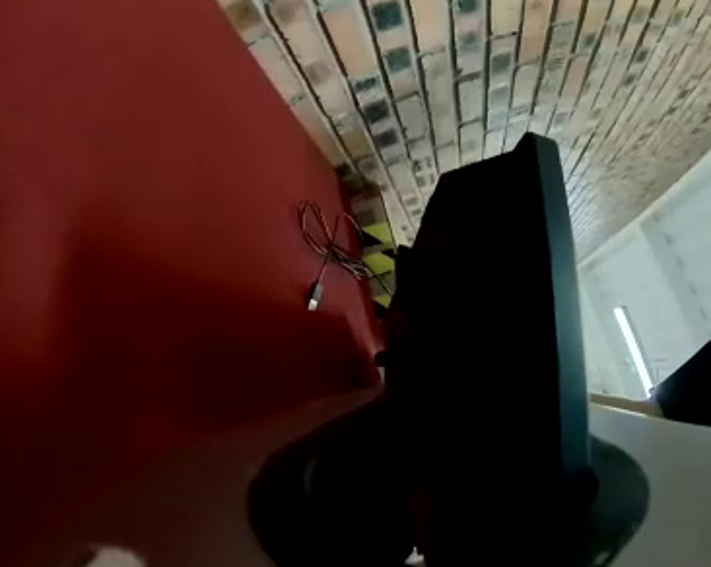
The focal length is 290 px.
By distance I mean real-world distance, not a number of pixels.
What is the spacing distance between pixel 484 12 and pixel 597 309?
4482 millimetres

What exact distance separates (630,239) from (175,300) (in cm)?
339.1

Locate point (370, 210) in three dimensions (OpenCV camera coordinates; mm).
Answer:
(30, -169, 676)

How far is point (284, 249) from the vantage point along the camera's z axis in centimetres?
32.4

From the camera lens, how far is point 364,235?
66.5cm

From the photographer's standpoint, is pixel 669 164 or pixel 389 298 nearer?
pixel 389 298

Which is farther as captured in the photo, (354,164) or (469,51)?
(354,164)

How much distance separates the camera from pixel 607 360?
3388mm

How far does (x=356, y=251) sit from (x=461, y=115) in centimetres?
35.7

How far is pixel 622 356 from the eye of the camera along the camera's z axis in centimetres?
292.0

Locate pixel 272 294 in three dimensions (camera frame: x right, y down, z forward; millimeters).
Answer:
(-75, 10, 277)

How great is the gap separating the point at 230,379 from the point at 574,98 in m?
0.783

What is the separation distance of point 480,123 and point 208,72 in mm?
525

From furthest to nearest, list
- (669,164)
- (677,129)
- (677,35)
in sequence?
1. (669,164)
2. (677,129)
3. (677,35)

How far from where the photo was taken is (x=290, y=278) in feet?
1.041

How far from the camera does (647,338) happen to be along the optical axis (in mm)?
2244

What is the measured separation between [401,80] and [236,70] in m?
0.266

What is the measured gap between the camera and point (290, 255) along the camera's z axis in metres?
0.334

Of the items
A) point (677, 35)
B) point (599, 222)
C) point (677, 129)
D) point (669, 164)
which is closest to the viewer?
point (677, 35)

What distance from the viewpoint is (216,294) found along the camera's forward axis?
0.207m

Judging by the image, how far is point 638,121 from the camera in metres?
0.521

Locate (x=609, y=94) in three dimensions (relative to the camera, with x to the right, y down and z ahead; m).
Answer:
(0.585, -0.454, 0.434)
